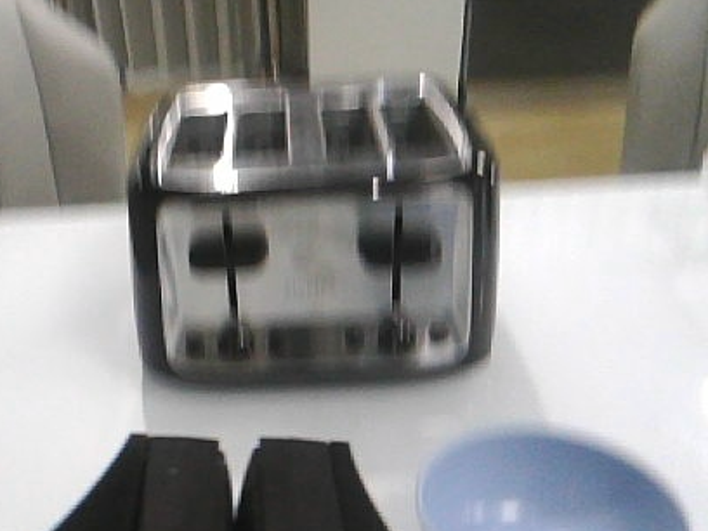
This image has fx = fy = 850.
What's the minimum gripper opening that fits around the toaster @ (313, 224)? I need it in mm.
My estimate is 246 mm.

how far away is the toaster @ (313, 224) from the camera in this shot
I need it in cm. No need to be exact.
Depth: 57 cm.

